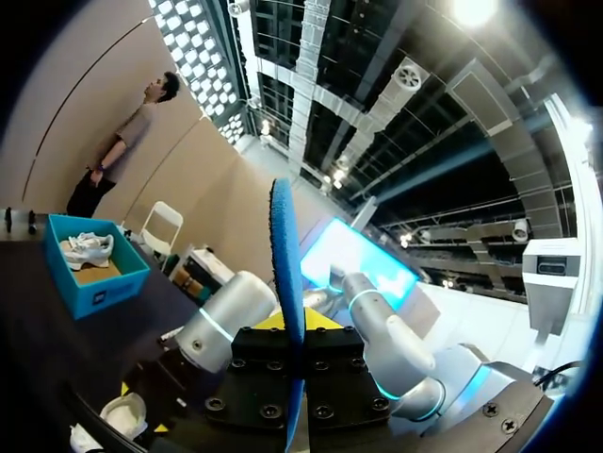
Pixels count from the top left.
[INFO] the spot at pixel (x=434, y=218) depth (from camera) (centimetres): 562
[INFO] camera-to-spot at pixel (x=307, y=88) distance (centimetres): 374
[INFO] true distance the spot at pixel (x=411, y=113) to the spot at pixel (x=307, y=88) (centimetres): 239
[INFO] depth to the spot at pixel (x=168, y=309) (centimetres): 68
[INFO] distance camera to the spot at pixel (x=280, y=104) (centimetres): 535
